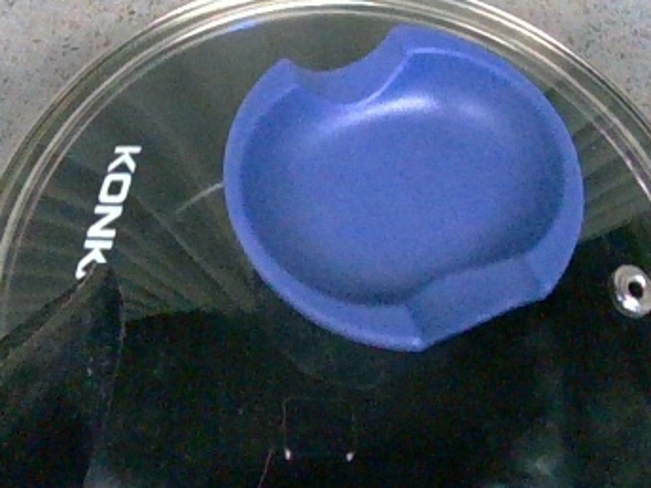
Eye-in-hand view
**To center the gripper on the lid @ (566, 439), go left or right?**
right

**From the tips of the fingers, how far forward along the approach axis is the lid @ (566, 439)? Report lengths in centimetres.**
approx. 2.2 cm

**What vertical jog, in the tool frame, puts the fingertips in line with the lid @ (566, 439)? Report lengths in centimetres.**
down 5.8 cm

